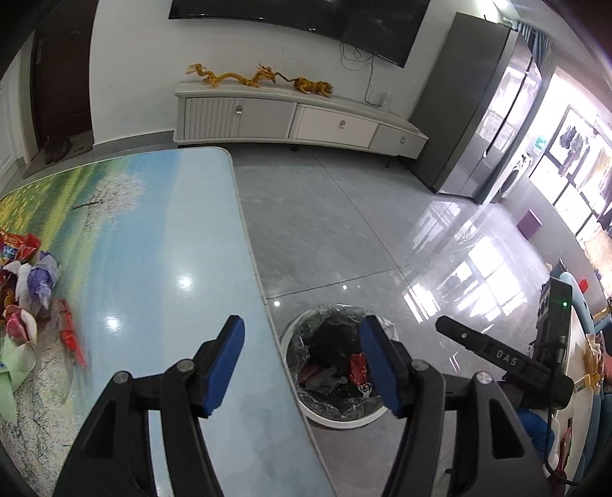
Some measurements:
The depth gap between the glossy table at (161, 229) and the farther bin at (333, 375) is 29.0 centimeters.
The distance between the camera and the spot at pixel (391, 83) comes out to 135.7 centimeters.
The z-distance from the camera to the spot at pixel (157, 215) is 24.0 centimeters.
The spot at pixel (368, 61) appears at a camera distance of 116.2 centimeters.
